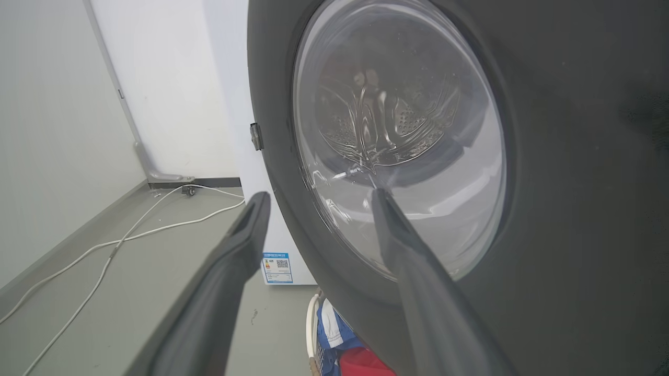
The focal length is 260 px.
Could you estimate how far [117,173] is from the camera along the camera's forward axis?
1.02 m

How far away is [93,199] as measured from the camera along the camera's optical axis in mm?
920

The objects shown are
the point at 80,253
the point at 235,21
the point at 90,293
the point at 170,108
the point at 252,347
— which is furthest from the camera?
the point at 170,108

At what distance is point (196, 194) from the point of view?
118.8 cm

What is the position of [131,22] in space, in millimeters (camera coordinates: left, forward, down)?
(730, 893, -571)

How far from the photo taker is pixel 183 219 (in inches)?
40.07

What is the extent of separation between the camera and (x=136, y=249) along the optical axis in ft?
2.88

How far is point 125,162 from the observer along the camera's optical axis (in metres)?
1.05

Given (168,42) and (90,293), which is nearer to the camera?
(90,293)

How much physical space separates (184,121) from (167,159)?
21.9 cm

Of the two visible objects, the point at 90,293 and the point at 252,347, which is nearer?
the point at 252,347

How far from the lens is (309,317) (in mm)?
437

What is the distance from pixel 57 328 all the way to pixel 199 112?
32.00 inches

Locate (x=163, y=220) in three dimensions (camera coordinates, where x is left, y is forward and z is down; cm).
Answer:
(67.9, 101.9, 16.6)

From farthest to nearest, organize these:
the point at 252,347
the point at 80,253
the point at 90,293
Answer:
1. the point at 80,253
2. the point at 90,293
3. the point at 252,347

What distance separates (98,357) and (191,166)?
31.22 inches

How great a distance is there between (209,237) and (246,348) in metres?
0.46

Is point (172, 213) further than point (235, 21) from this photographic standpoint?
Yes

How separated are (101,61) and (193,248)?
79.4 cm

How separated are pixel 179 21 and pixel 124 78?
34.6 centimetres

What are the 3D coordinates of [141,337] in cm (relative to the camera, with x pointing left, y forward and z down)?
(45.3, 58.4, 37.5)

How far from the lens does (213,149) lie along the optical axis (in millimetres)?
1133

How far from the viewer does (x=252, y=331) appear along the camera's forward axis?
0.60 metres
